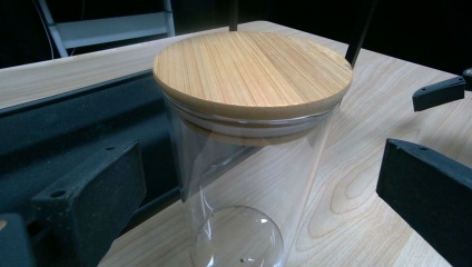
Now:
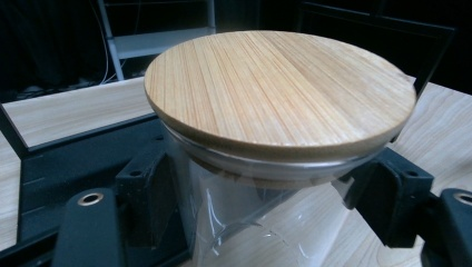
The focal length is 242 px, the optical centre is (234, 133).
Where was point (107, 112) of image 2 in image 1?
[13, 96]
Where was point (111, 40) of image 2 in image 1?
[53, 26]
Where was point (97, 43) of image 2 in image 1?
[37, 31]
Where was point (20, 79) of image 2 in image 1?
out of view
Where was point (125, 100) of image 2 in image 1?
[40, 82]
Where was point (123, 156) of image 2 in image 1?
[16, 141]
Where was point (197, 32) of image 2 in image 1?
[152, 17]
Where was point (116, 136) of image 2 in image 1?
[13, 119]
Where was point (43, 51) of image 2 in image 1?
out of view
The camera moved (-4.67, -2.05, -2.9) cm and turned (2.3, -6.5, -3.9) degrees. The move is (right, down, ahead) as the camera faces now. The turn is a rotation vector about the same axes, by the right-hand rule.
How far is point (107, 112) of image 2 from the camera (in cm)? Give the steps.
Same point in image 1: (13, 96)
Lens distortion: small
With the camera's turn undone = (13, 96) rotated by (-2.3, 6.5, 3.9) degrees = (62, 96)
Parallax in x = 62 - 107 = -45 px
Pixels from centre = 62 - 234 = -172 px
Depth = (focal length · move right - pixels from centre · move ahead) / parallax = (242 · (-4.67) - (-172) · (-2.9)) / (-45) = (-1130.14 - 498.8) / (-45) = -1628.94 / (-45) = 36.2 cm
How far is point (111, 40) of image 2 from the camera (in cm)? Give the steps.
Same point in image 1: (53, 26)
Lens distortion: small
With the camera's turn undone = (53, 26) rotated by (-2.3, 6.5, 3.9) degrees = (102, 34)
Parallax in x = 102 - 111 = -9 px, too small to triangulate
Estimated depth ≈ 153.7 cm
